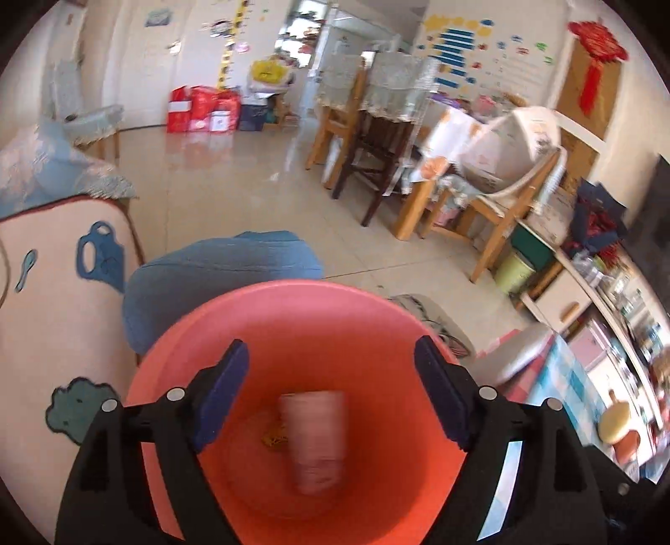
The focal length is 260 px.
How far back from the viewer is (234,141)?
2.02 m

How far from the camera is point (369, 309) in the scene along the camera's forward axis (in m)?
0.20

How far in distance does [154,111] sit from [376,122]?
2.51m

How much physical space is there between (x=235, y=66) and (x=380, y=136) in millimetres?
2216

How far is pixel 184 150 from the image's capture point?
1647 millimetres

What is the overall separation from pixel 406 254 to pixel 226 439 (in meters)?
1.23

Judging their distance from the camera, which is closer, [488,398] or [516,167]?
[488,398]

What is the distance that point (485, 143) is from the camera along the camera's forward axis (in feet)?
3.27

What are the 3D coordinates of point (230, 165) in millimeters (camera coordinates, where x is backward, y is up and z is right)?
(-1596, 759, -706)

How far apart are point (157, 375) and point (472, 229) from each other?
201.2 centimetres

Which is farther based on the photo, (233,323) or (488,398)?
(233,323)

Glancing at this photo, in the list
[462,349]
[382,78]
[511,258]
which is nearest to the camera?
[462,349]

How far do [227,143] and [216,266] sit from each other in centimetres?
220.9

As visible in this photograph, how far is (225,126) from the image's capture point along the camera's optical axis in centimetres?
217.3

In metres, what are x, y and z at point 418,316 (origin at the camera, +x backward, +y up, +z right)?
(-0.571, -0.100, 0.204)

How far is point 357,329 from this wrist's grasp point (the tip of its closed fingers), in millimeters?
88

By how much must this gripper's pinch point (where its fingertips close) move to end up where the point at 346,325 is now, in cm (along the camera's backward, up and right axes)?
(-8.5, -0.9, 1.3)

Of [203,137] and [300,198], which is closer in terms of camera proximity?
[300,198]

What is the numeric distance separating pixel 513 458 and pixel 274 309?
280mm

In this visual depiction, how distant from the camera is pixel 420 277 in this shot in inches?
46.79

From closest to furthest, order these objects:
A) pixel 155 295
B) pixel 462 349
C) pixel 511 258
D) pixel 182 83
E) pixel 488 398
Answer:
pixel 488 398, pixel 155 295, pixel 462 349, pixel 511 258, pixel 182 83

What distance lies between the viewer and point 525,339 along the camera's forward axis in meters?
0.29

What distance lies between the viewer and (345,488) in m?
0.19

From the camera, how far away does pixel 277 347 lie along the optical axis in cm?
21.5

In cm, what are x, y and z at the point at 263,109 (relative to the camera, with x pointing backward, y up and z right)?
(-232.4, 179.3, -73.6)

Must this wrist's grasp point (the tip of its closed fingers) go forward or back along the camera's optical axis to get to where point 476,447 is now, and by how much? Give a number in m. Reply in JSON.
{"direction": "back", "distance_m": 0.084}

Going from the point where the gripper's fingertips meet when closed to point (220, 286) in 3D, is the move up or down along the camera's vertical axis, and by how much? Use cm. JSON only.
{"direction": "up", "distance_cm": 2.2}
